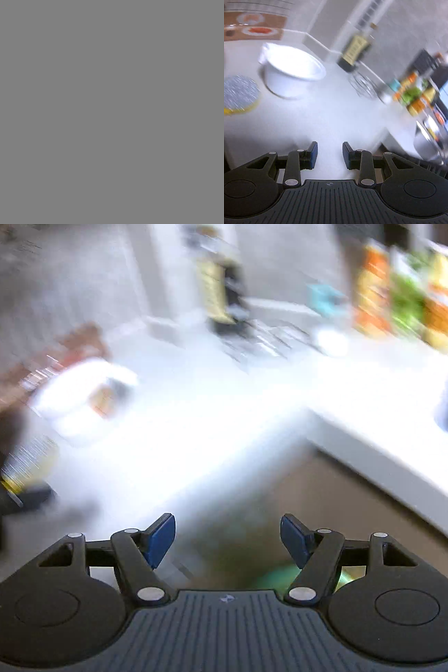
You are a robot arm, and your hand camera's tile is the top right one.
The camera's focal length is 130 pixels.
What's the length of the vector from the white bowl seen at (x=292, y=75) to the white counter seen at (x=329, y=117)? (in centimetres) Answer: approximately 14.0 centimetres
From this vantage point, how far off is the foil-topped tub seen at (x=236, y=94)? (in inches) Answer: approximately 8.1 inches
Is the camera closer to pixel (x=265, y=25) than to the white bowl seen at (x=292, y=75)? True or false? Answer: false
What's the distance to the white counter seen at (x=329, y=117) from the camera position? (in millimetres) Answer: approximately 322 millimetres
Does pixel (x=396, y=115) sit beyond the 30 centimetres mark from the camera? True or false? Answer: true
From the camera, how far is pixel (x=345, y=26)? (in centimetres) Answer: approximately 46.1 centimetres
